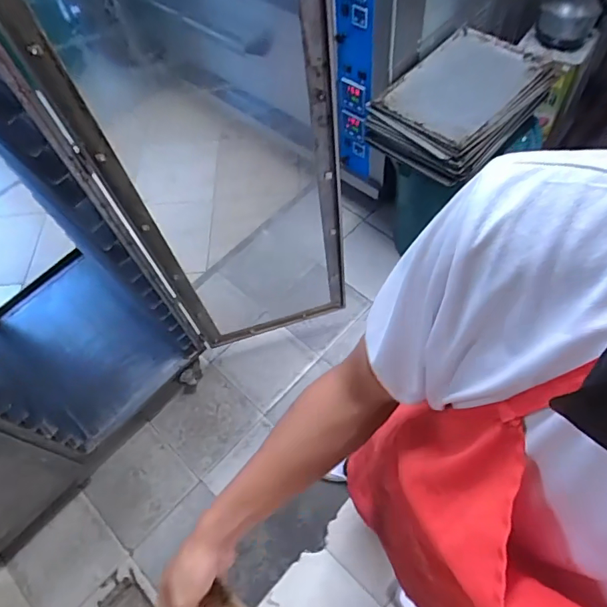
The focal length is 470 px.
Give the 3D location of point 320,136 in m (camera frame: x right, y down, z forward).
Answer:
(0.038, -0.366, 1.033)

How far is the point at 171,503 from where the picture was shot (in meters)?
1.517

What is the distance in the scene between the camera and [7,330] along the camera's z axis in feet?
5.618

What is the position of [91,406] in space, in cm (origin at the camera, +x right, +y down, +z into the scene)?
(-69.6, 33.7, 154.4)

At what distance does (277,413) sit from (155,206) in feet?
2.830

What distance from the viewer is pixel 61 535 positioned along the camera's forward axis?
149.7cm

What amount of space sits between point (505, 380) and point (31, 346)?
181.4 cm

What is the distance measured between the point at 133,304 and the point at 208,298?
13.34 inches

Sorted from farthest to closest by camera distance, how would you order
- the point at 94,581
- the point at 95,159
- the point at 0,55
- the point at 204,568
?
the point at 94,581
the point at 95,159
the point at 0,55
the point at 204,568

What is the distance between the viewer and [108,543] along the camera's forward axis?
4.799 ft

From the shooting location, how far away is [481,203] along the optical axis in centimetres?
25.0

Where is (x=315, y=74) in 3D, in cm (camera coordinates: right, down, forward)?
(2.2, -42.5, 87.5)

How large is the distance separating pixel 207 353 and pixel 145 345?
0.224m

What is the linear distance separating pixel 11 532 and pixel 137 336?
27.43 inches

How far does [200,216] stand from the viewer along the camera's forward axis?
1.167 metres

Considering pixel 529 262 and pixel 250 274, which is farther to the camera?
pixel 250 274

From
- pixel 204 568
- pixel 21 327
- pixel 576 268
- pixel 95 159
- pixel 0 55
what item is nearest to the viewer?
pixel 576 268

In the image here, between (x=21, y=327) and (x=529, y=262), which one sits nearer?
(x=529, y=262)

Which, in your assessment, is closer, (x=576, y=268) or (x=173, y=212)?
(x=576, y=268)

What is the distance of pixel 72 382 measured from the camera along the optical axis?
1555 mm

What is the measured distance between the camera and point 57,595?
1.408m

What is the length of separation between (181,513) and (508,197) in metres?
1.541

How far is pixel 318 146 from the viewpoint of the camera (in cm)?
106.7
